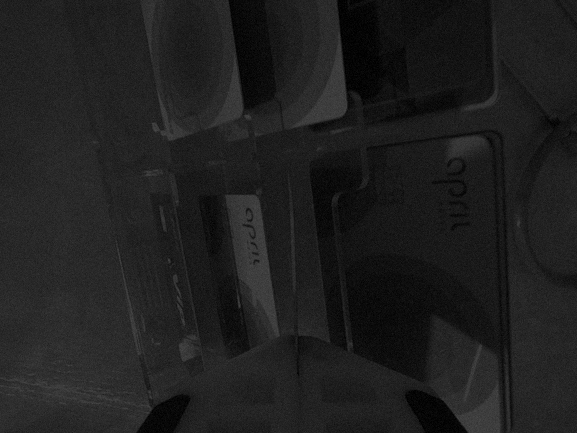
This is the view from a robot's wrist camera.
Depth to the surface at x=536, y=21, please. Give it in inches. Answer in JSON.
{"estimate_in": 9.2}

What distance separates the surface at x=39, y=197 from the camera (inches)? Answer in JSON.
{"estimate_in": 6.0}

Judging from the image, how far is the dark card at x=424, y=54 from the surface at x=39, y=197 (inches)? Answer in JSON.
{"estimate_in": 6.4}

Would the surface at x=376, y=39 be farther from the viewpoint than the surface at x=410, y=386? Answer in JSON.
{"estimate": true}

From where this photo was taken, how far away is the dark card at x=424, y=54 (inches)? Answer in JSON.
{"estimate_in": 3.6}

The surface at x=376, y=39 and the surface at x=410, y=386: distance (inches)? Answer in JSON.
{"estimate_in": 3.5}

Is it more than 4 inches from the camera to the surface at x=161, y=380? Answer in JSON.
{"estimate": true}

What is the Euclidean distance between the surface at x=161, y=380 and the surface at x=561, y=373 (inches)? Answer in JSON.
{"estimate_in": 12.1}

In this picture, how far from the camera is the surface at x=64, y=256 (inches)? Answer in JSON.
{"estimate_in": 6.3}

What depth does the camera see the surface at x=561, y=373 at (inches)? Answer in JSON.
{"estimate_in": 11.1}

